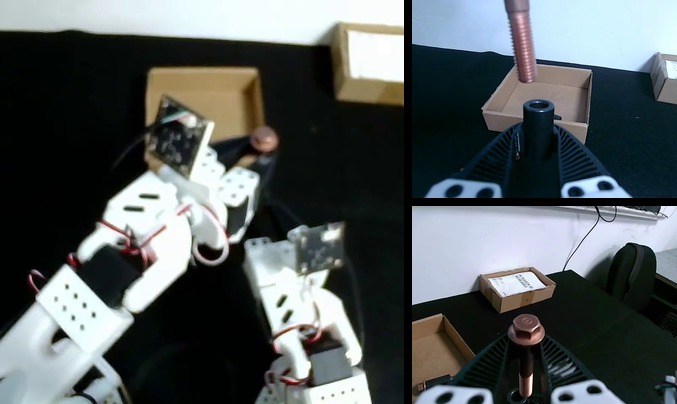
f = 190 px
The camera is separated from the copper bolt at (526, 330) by 10.6 cm.
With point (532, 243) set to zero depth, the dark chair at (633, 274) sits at 31.0 cm.
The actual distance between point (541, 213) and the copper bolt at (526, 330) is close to 47.4 cm.
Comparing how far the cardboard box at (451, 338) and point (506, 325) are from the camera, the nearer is the cardboard box at (451, 338).
